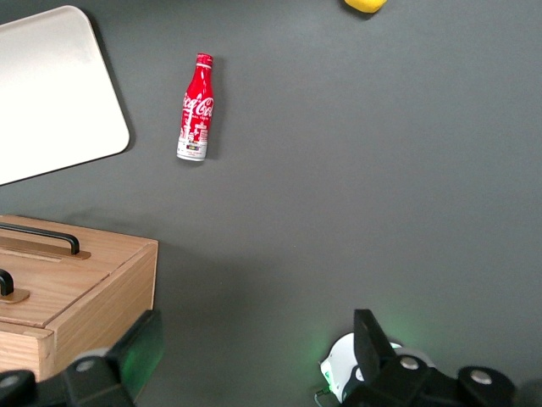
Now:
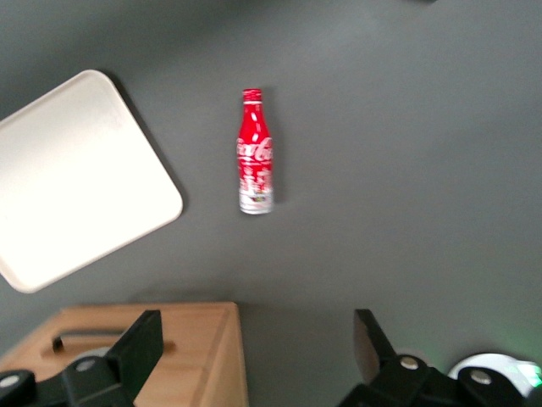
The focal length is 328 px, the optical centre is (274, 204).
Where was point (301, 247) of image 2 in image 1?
[224, 201]
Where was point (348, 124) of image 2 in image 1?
[281, 103]
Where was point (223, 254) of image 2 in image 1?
[156, 194]
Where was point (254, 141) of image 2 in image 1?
[198, 98]
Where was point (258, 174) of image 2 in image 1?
[195, 126]
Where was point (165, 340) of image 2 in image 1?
[82, 249]
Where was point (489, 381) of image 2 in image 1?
on the gripper
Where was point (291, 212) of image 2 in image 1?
[221, 169]
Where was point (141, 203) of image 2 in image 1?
[93, 133]
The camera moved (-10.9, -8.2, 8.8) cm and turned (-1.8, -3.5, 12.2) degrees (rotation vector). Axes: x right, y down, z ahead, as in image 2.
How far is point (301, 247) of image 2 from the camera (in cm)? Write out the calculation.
In image 1: (224, 201)
Lens distortion: small
Corrected for the turn = (224, 201) rotated by (1.8, 3.5, -12.2) degrees = (244, 199)
Disparity in x = 244 - 301 = -57 px
Pixels from centre = 244 - 274 = -30 px
Depth = (focal length * move right - pixels from centre * move ahead) / disparity = (328 * (-10.9) - (-30) * 8.8) / (-57) = (-3575.2 - (-264)) / (-57) = -3311.2 / (-57) = 58.1 cm
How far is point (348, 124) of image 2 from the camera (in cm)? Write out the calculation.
In image 1: (281, 103)
Lens distortion: small
Corrected for the turn = (281, 103) rotated by (1.8, 3.5, -12.2) degrees = (278, 90)
Disparity in x = 278 - 348 = -70 px
Pixels from centre = 278 - 274 = 4 px
Depth = (focal length * move right - pixels from centre * move ahead) / disparity = (328 * (-10.9) - 4 * 8.8) / (-70) = (-3575.2 - 35.2) / (-70) = -3610.4 / (-70) = 51.6 cm
